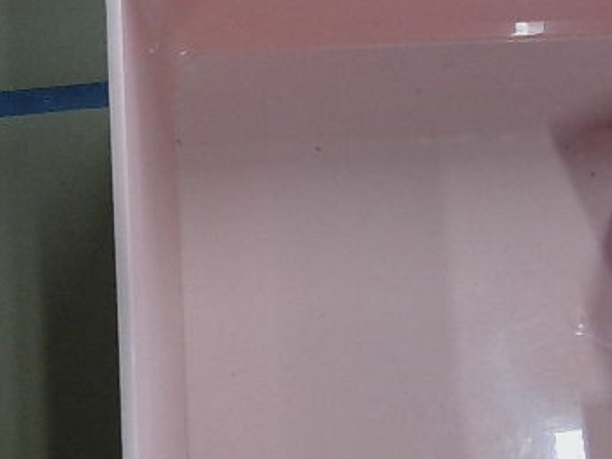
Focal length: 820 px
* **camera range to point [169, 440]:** 27 cm.
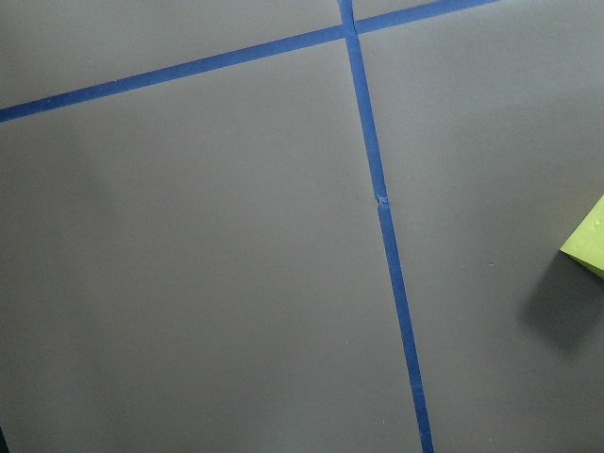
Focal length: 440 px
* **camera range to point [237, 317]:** 38 cm.
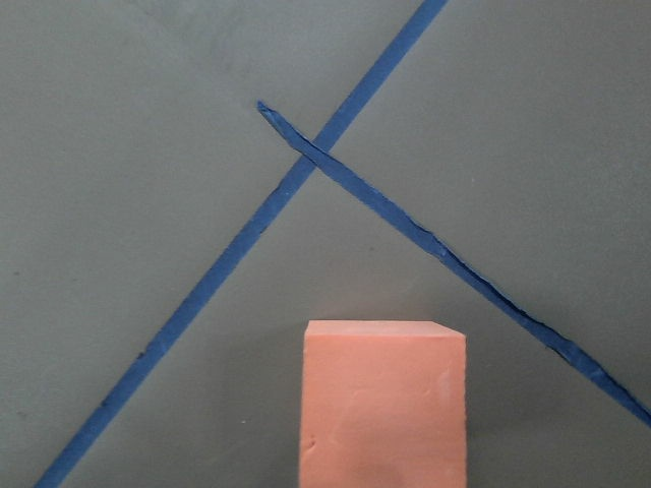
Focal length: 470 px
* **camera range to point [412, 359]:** 17 cm.
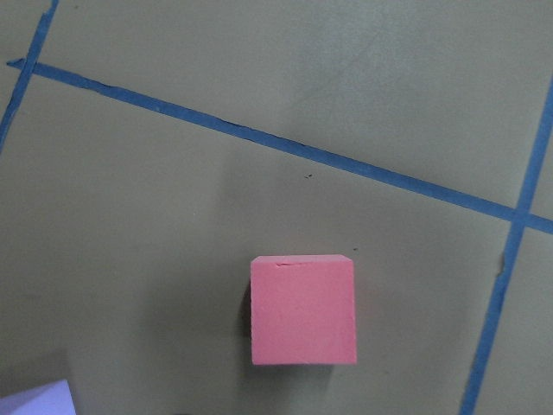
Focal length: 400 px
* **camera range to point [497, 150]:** 30 cm.
